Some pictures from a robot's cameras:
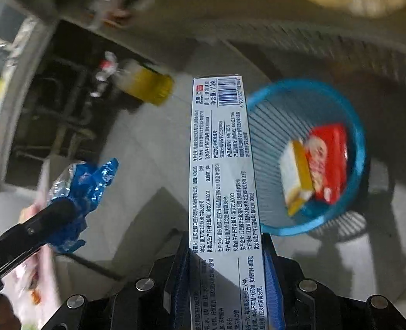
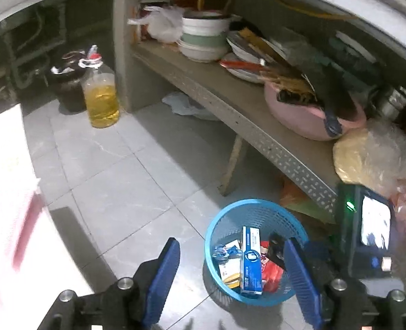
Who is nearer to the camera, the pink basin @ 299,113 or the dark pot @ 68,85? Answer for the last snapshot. pink basin
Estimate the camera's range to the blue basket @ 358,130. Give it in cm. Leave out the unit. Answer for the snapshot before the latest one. 25.5
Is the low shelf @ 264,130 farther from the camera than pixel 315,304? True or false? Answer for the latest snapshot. true
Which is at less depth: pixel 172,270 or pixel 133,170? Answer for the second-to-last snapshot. pixel 172,270
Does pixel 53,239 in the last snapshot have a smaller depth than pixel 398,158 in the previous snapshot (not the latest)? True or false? true
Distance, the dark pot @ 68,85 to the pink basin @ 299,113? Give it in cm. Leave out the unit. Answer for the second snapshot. 100.3
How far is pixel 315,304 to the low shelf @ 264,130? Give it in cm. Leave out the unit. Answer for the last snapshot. 40.9
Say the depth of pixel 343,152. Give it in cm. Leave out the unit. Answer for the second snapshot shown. 37.5
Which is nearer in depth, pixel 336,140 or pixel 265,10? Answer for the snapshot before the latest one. pixel 265,10
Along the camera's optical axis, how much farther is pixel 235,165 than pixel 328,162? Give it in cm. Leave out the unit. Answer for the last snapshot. 22.0
